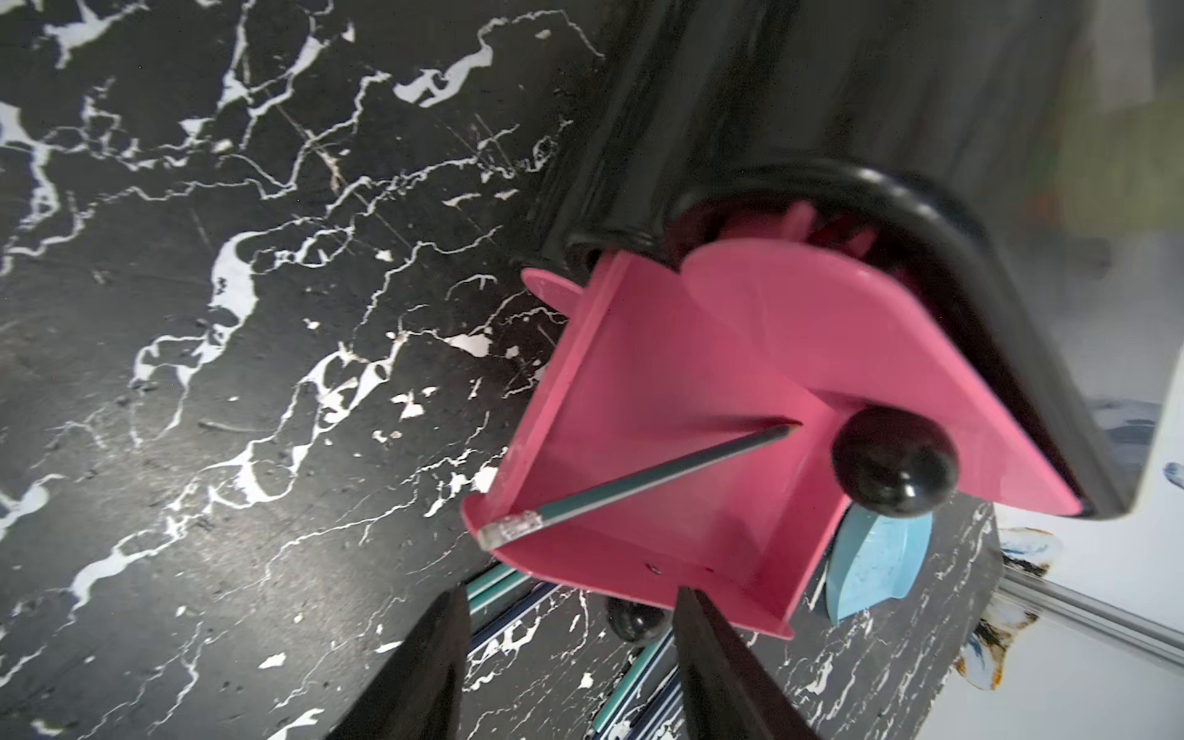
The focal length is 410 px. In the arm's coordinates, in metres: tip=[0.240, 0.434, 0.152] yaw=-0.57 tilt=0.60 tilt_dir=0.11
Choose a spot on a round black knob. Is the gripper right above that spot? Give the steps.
Round black knob: pixel (893, 462)
Spot straight below the gripper: (518, 537)
Gap right in the image ≈ 0.093 m
Gap up in the image ≈ 0.025 m
Image right, in the arm's axes = (cos(yaw), sin(yaw)) = (cos(-0.57), sin(-0.57)) = (0.842, -0.540)
Image up, in the arm's axes = (-sin(yaw), cos(yaw)) = (0.540, 0.842)
Move = gap right · image right + gap up · image up = 0.093 · (0.842, -0.540) + 0.025 · (0.540, 0.842) = (0.092, -0.029) m
New position = tip + move = (0.240, 0.434) + (0.092, -0.029) = (0.332, 0.405) m
Length of the move = √(0.092² + (-0.029)²) = 0.096 m
Lined up (within 0.02 m)? 0.096 ≥ 0.02, so no
